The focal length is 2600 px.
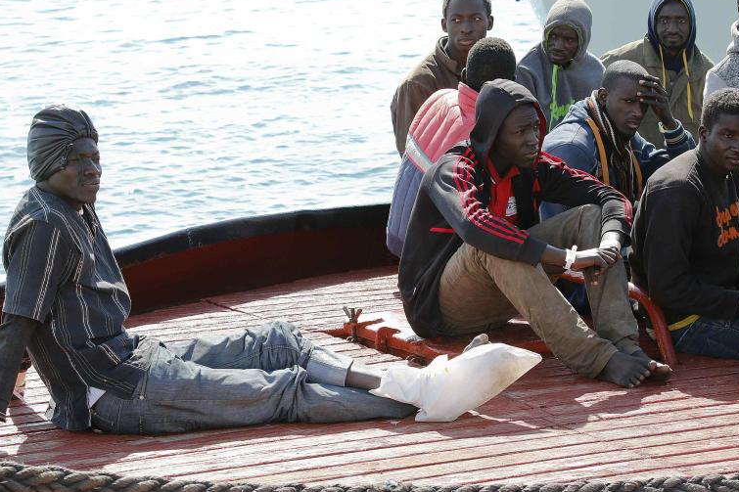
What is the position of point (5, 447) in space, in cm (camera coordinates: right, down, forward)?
(-117, 65, 836)

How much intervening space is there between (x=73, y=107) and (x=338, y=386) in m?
1.46

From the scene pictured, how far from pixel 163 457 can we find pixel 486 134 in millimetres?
2297

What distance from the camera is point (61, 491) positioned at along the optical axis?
5.97 m

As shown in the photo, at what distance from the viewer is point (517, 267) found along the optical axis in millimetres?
9466

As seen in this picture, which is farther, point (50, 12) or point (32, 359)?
point (50, 12)

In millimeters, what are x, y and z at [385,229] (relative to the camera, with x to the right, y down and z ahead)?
(82, -87, 13585)

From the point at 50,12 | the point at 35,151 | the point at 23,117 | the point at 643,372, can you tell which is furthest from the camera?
the point at 50,12

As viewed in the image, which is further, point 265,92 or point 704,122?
point 265,92

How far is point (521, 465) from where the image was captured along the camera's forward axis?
315 inches

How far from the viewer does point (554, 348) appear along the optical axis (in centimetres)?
966

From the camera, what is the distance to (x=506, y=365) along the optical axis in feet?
28.2

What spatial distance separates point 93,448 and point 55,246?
0.73 m

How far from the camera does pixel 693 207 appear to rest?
980cm

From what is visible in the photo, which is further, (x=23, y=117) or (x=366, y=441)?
(x=23, y=117)

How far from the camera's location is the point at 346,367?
8.96 m

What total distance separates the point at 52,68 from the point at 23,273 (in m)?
30.9

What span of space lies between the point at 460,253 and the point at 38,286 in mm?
2365

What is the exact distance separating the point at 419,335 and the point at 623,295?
100cm

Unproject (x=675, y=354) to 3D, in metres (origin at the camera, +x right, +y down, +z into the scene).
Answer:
(1.20, 0.43, 10.19)

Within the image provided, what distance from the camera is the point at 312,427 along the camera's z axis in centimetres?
870

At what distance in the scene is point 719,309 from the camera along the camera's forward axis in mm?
10086

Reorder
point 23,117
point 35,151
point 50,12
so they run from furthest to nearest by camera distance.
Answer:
point 50,12
point 23,117
point 35,151
